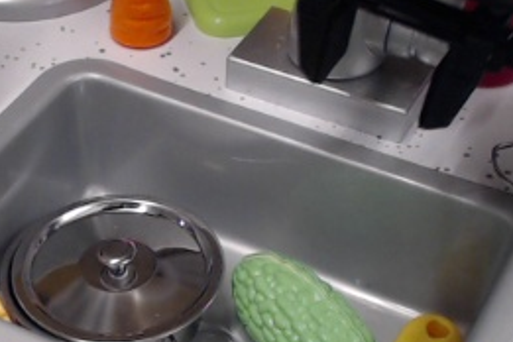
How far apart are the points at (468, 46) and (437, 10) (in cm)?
2.0
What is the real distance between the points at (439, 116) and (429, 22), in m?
0.040
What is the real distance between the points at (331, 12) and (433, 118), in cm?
6.0
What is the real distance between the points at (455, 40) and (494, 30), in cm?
1.5
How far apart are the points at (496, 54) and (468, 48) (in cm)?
1.4
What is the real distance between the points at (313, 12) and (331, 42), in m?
0.026
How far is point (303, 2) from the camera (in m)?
0.474
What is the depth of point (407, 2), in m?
0.460
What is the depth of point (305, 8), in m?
0.475
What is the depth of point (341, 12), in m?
0.490
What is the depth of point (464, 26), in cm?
45.2
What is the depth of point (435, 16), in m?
0.458
